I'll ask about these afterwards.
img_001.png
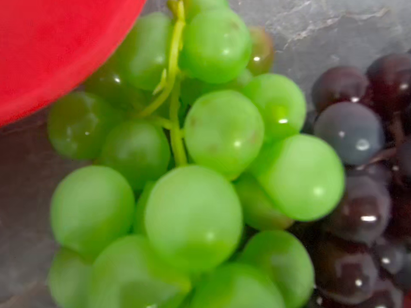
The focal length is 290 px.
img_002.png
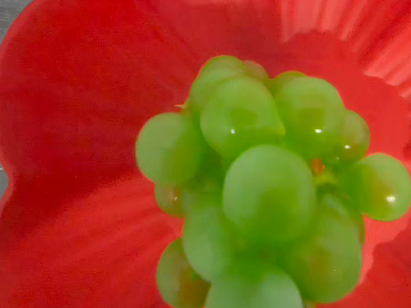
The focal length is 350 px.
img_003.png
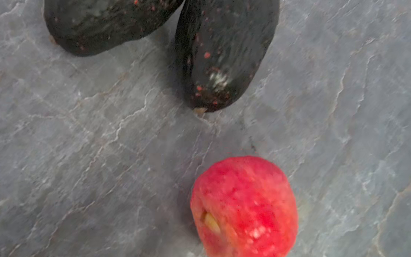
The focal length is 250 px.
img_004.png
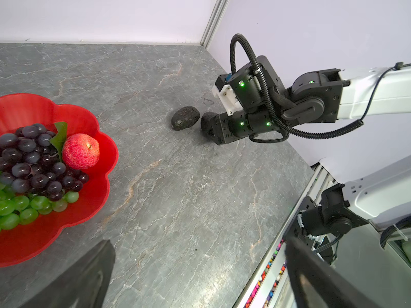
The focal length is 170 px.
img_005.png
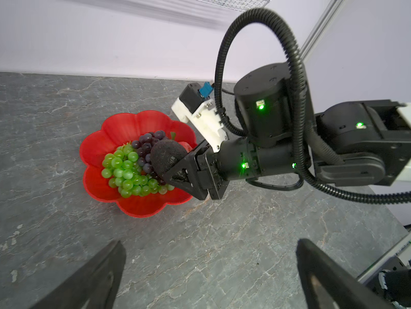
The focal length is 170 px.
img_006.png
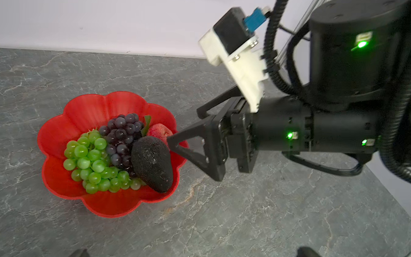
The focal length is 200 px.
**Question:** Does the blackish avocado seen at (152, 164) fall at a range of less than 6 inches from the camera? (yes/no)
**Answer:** No

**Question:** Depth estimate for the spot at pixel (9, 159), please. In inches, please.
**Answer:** Roughly 12.6 inches.

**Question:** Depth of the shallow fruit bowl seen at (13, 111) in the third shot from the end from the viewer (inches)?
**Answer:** Estimated at 10.9 inches.

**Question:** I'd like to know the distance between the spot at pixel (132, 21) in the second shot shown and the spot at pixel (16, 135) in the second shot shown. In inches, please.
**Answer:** About 2.6 inches, straight-line.

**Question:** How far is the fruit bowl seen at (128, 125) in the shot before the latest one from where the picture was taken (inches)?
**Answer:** I'd estimate 16.7 inches.

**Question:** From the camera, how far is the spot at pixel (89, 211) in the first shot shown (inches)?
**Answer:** The spot at pixel (89, 211) in the first shot shown sits about 2.4 inches away.

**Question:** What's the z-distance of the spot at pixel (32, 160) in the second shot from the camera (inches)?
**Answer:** Roughly 6.1 inches.

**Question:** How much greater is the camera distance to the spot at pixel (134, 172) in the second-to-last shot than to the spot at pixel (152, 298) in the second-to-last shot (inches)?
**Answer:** 2.4 inches, approximately.

